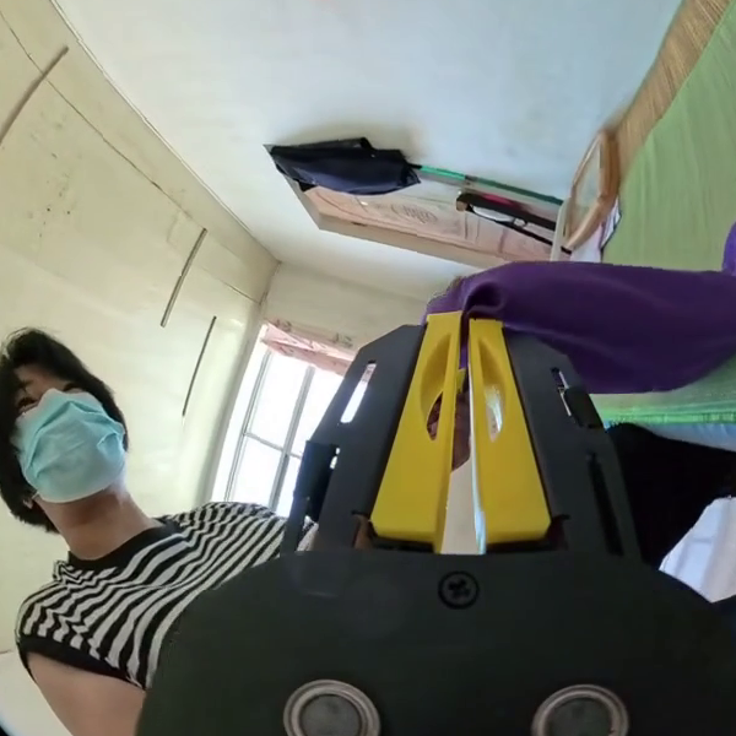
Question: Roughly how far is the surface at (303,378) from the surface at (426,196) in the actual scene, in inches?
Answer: My estimate is 124.4 in.

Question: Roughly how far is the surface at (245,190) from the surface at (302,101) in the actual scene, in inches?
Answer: My estimate is 57.8 in.

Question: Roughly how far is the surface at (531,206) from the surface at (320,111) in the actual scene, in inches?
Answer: My estimate is 50.8 in.

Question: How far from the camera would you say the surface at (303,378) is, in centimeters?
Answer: 466.2 cm from the camera.

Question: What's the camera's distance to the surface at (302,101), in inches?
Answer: That's 58.7 in.

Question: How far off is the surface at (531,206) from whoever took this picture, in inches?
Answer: It's 64.1 in away.

